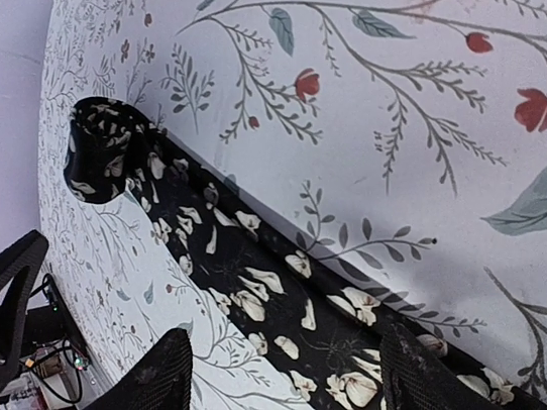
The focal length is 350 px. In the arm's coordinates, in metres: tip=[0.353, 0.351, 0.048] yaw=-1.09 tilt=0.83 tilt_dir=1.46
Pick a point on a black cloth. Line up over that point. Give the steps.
Black cloth: pixel (318, 328)
Spot straight below the gripper: (331, 314)
Gap right in the picture ≈ -0.006 m
Gap up in the picture ≈ -0.007 m
Picture right, in the arm's axes = (cos(yaw), sin(yaw)) = (cos(-1.09), sin(-1.09)) = (0.462, -0.887)
Picture up, in the arm's axes = (-sin(yaw), cos(yaw)) = (0.887, 0.462)
Move = gap right × picture right + gap up × picture up = -0.006 × (0.462, -0.887) + (-0.007) × (0.887, 0.462) = (-0.009, 0.002) m
New position = tip + move = (0.353, 0.351) + (-0.009, 0.002) = (0.344, 0.353) m
Distance to move = √((-0.009)² + 0.002²) = 0.009 m
Lined up to begin with (within 0.02 m)? 0.009 < 0.02, so yes
